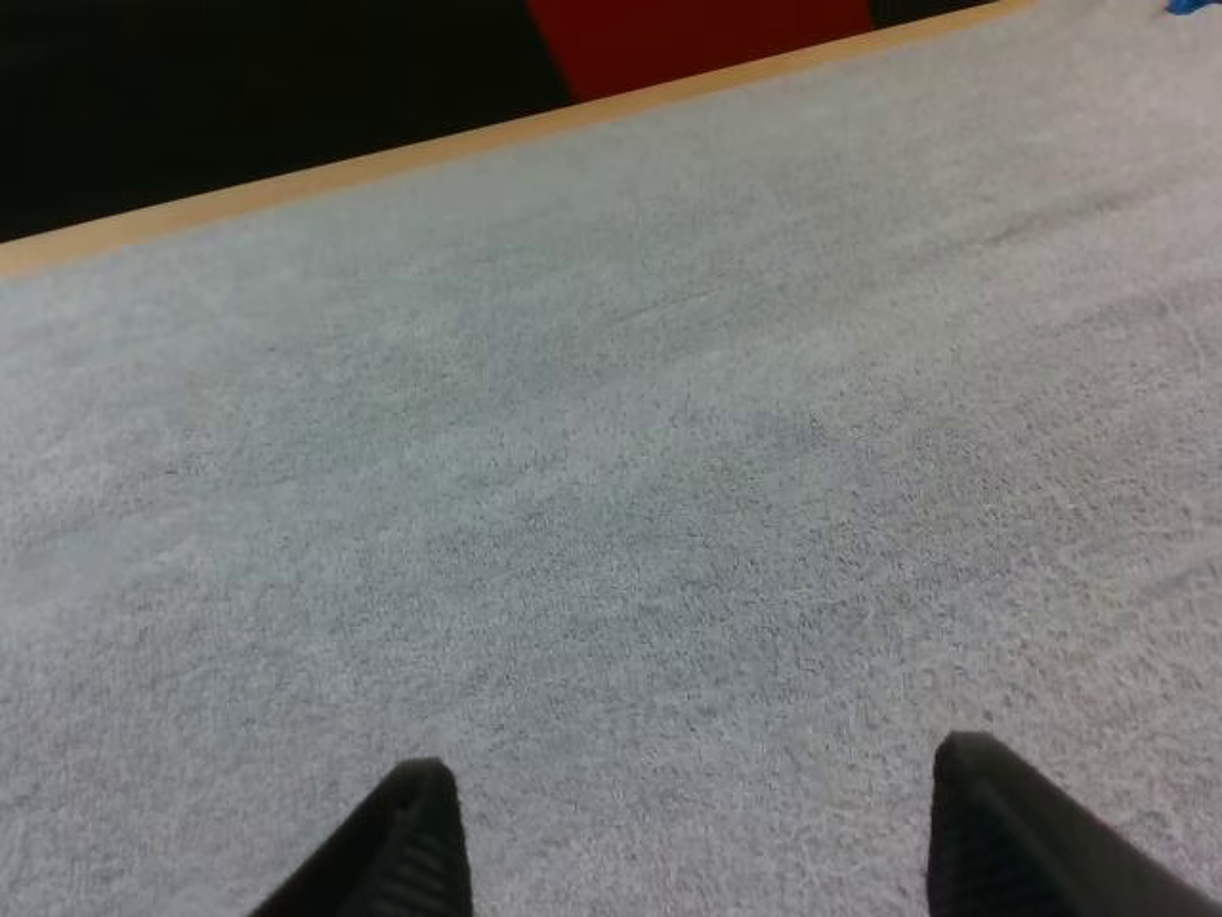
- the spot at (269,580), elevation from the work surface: 0.0 centimeters
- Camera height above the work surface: 32.2 centimeters
